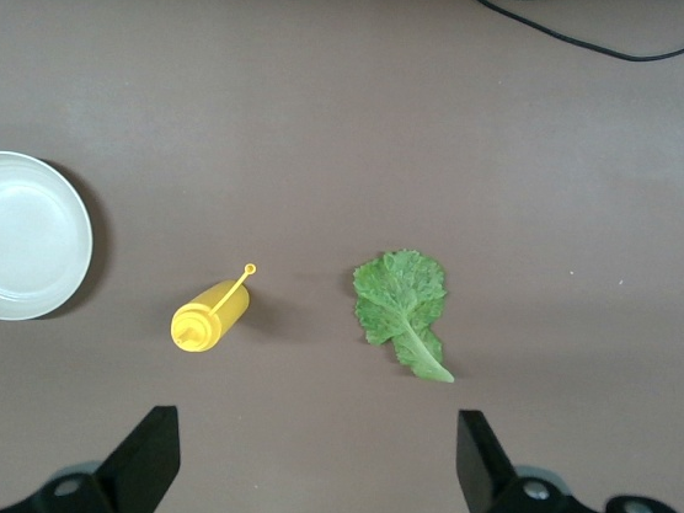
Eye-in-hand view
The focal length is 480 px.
Q: Compute the depth of the spot at (405, 399) in camera coordinates. Report lengths in centimetres. Number only.
A: 61.0
Q: How far back from the spot at (477, 444) is the lettuce leaf at (402, 306) along the optical axis? Report lengths in centimetres. Number only. (Use "can't see it" if it's out of view.)
A: 44.5
Q: Find a cream-white plate and give the pixel. (Use "can't see it" if it's out of view.)
A: (16, 235)
Q: Which of the yellow squeeze bottle and the spot at (74, 405) is the camera farther from? (Use "can't see it" if it's out of view.)
A: spot at (74, 405)
